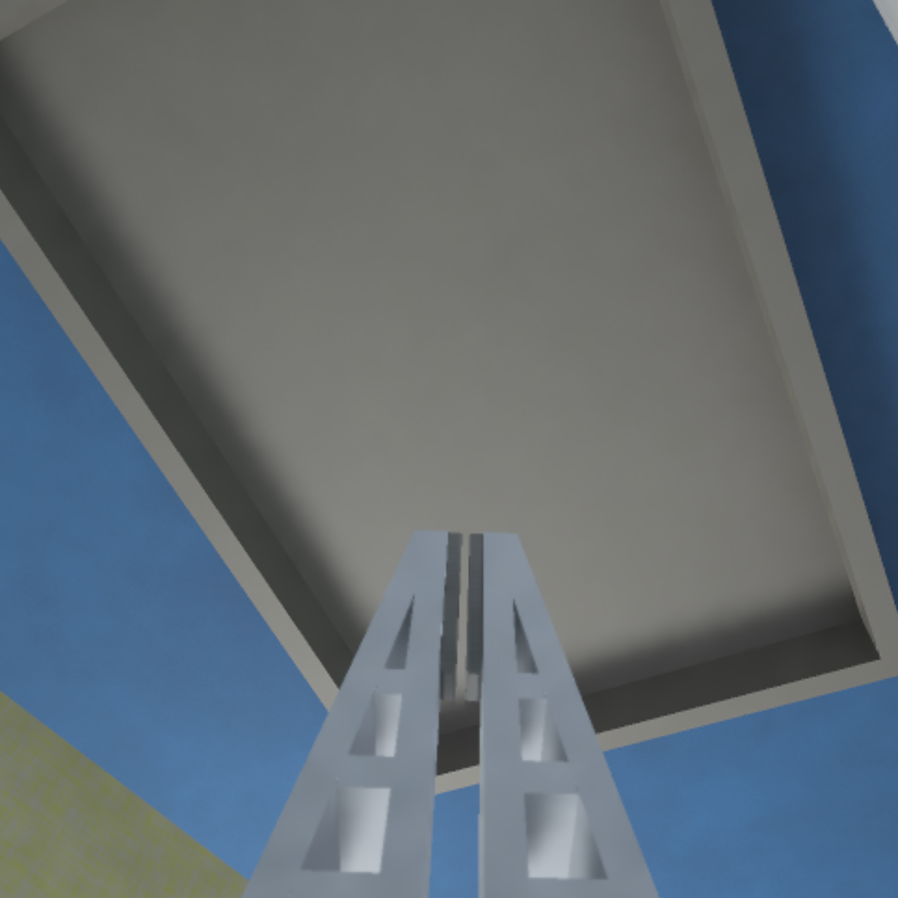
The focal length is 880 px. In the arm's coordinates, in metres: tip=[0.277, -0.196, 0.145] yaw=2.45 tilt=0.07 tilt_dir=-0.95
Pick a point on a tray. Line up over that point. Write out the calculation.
Tray: at (432, 290)
Going straight down, the gripper lands at: (508, 271)
Error right in the picture ≈ -0.019 m
Error up in the picture ≈ -0.007 m
Picture right, in the arm's axes = (cos(yaw), sin(yaw)) = (cos(2.45), sin(2.45)) = (-0.770, 0.638)
Picture up, in the arm's axes = (-sin(yaw), cos(yaw)) = (-0.638, -0.770)
Move = error right · picture right + error up · picture up = -0.019 · (-0.770, 0.638) + (-0.007) · (-0.638, -0.770) = (0.019, -0.007) m
Goal = tip + move = (0.277, -0.196) + (0.019, -0.007) = (0.296, -0.203) m
Distance to move = √(0.019² + (-0.007)²) = 0.02025 m
Lined up already (within 0.02 m)? 0.02025 ≥ 0.02, so no
